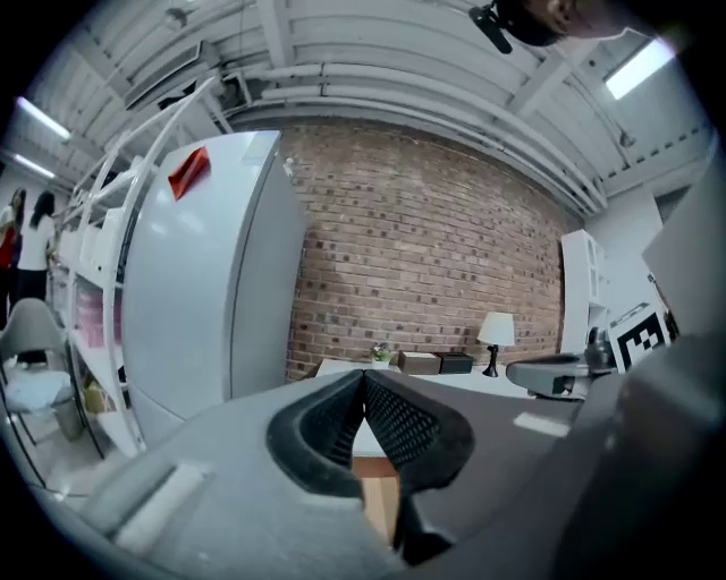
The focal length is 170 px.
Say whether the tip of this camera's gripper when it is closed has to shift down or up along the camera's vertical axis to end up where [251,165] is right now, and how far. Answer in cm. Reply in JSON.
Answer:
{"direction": "up", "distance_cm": 37.0}

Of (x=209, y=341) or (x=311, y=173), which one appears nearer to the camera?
(x=209, y=341)

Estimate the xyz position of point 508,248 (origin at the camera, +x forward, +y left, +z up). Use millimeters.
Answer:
(1022, -1106, 309)

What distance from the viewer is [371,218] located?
3.176 ft

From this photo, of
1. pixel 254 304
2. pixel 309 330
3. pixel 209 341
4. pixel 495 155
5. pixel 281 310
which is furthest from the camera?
pixel 495 155

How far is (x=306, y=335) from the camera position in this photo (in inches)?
35.83

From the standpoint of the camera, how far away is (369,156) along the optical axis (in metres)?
0.992

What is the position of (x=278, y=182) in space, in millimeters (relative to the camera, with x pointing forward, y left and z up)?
(462, 261, 343)

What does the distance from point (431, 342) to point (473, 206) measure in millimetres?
991

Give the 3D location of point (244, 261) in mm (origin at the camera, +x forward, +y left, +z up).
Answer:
(382, 293, 73)

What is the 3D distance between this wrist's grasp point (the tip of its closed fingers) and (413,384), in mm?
40

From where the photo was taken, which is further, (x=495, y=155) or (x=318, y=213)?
(x=495, y=155)

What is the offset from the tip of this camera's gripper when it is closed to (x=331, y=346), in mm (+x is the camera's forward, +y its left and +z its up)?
(805, 167, -260)

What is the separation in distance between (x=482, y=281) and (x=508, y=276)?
0.268 metres

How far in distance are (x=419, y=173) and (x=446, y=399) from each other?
1.321 metres

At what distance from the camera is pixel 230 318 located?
0.349 m

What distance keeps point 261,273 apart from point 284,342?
438mm

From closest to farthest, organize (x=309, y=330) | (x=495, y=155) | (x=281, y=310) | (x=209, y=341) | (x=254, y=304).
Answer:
1. (x=209, y=341)
2. (x=254, y=304)
3. (x=281, y=310)
4. (x=309, y=330)
5. (x=495, y=155)

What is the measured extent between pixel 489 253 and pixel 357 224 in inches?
36.14

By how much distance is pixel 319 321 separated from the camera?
36.18 inches

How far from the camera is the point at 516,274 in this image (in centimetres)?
101.5

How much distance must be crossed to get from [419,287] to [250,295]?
840 millimetres

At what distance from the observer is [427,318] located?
3.133 ft

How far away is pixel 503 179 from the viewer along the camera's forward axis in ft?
3.489

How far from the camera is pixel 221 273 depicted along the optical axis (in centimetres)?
31.9

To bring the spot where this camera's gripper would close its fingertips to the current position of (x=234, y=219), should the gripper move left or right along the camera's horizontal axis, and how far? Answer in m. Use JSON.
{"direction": "left", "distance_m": 0.300}

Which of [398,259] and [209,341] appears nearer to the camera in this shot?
[209,341]
